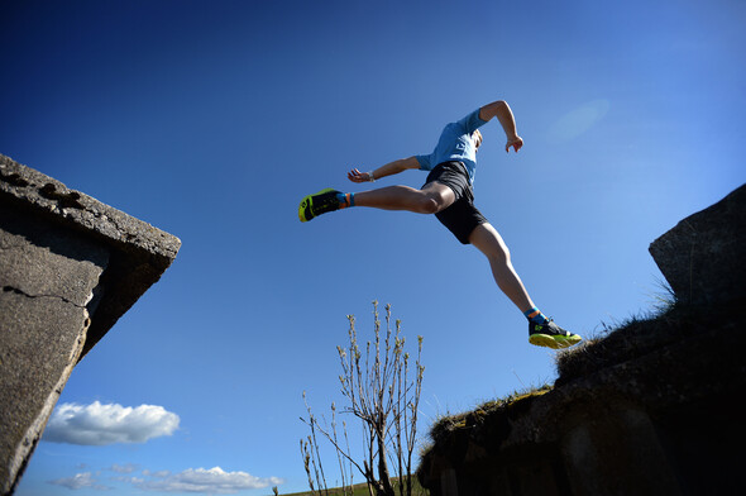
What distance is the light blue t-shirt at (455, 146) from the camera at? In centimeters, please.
263.1 centimeters

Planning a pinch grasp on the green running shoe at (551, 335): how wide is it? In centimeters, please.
11.8 centimeters

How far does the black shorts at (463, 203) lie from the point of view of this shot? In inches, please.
97.7 inches

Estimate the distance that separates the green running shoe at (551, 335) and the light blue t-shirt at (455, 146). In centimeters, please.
122.5 centimeters

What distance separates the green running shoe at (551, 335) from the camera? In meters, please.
2.024 meters

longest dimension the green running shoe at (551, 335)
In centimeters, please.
23.7 centimeters

